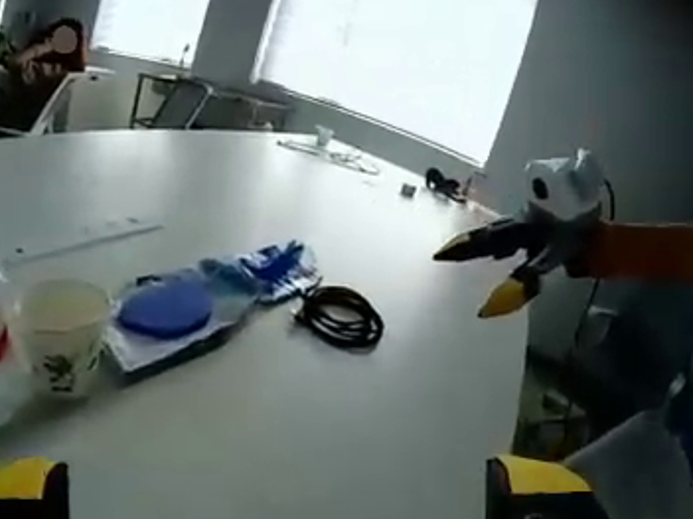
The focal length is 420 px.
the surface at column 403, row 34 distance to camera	8 feet
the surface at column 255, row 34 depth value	9 feet
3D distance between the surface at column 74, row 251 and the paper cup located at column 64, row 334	1 foot
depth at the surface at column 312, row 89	9 feet
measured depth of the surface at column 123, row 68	11 feet
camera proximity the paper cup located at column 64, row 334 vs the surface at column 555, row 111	The paper cup located at column 64, row 334
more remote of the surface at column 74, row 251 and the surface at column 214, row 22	The surface at column 214, row 22
